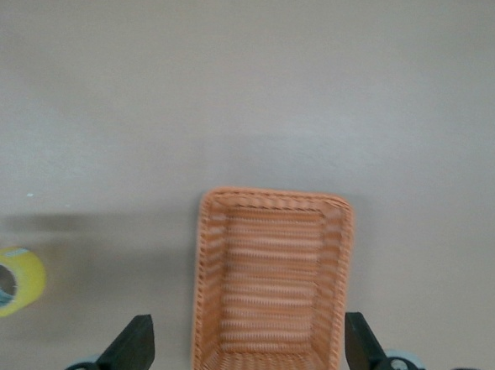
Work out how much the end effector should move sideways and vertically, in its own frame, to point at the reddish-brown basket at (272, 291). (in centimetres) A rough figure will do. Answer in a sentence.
You'd move 2 centimetres right and 15 centimetres down.
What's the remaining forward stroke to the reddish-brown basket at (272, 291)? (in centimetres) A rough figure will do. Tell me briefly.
About 39 centimetres, forward only.
